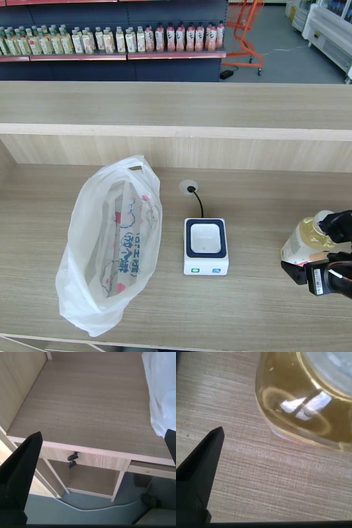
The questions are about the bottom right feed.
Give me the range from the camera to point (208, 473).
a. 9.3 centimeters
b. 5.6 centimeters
a
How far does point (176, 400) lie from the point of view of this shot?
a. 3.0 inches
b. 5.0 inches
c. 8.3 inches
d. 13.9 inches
c
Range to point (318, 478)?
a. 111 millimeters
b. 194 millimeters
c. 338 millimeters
b
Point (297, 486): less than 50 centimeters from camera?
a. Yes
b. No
a
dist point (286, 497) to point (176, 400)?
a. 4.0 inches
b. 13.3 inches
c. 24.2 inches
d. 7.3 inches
d
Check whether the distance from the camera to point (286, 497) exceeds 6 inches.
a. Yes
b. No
a
